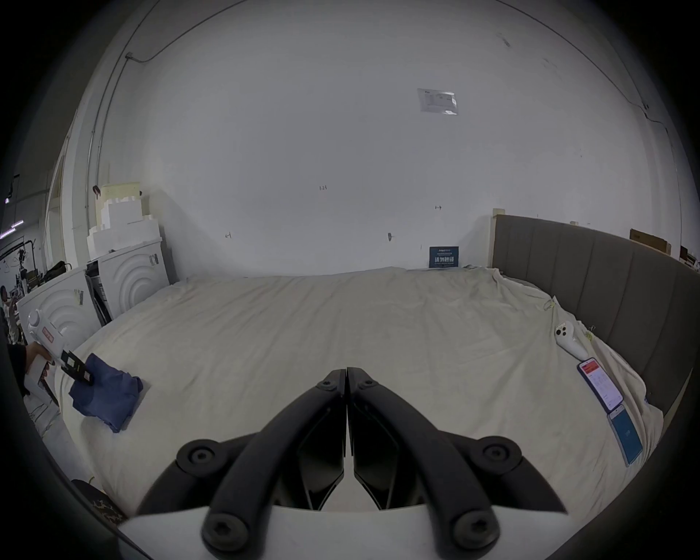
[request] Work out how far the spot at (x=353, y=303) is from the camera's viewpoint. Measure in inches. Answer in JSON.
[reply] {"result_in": 28.2}
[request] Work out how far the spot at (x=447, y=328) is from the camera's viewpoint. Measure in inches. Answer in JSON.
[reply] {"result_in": 20.1}
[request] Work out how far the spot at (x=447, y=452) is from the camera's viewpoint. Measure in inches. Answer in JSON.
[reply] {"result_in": 1.6}
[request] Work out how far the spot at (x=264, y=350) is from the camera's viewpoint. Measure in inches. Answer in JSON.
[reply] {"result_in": 18.8}
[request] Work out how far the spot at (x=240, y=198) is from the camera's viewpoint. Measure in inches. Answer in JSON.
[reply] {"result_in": 41.6}
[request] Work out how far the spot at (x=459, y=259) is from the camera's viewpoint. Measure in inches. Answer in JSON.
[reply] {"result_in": 42.4}
